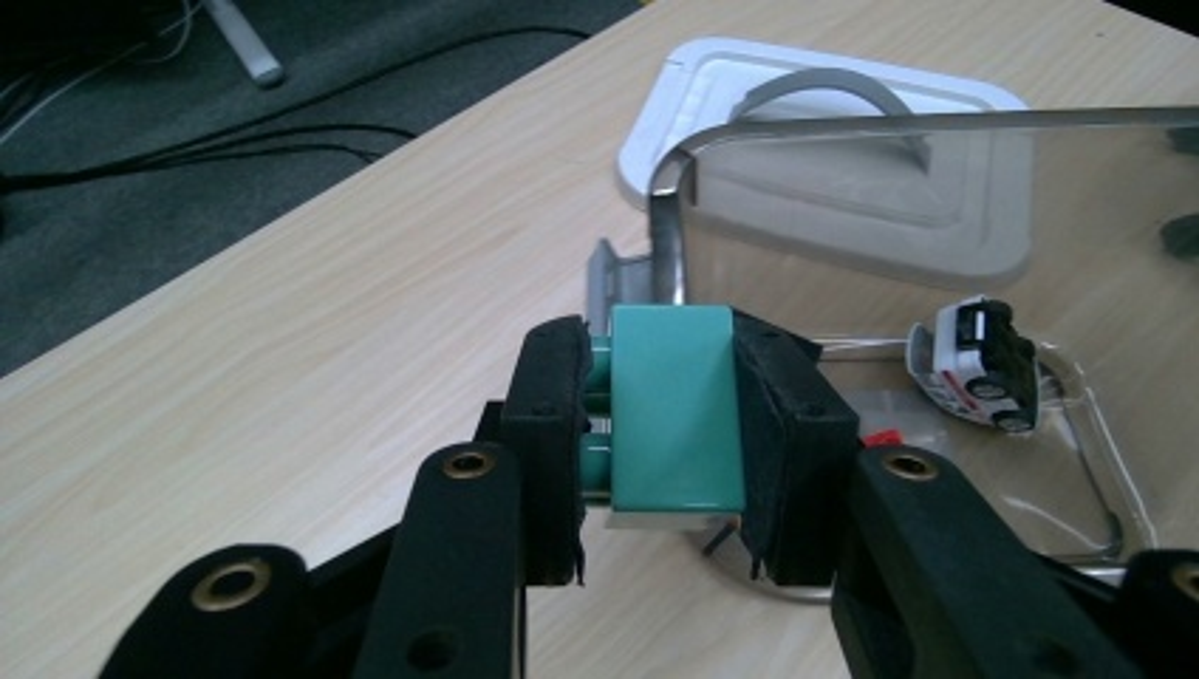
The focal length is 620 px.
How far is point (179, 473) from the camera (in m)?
0.31
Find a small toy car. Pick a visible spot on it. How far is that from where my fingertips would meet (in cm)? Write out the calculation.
Where the fingertips would meet: at (651, 380), depth ≈ 11.4 cm
Small toy car: at (971, 360), depth ≈ 25.2 cm
Forward = object depth - fingertip depth = 25.2 - 11.4 = 13.8 cm
Right of the fingertips ≈ 14.4 cm
Down from the fingertips ≈ 0.1 cm
Straight-line distance = √(forward² + right² + down²) = √(13.8² + 14.4² + 0.1²) = 19.9 cm
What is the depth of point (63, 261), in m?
1.23
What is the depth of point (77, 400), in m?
0.33
